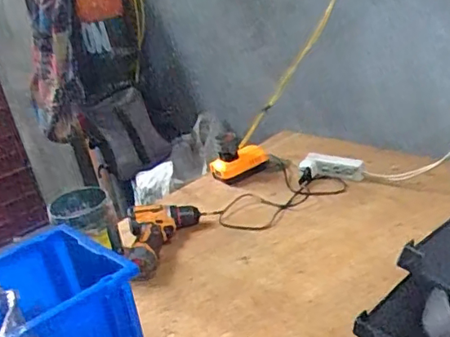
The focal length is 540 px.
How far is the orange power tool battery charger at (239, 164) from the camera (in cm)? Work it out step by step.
Edge pixels: (212, 176), (266, 152)
True size: about 14.7 cm
Size in the image = sqrt((266 - 212)^2 + (176 - 152)^2) = 59 px
Depth = focal length * true size / size in the image = 540 * 14.7 / 59 = 134.5 cm
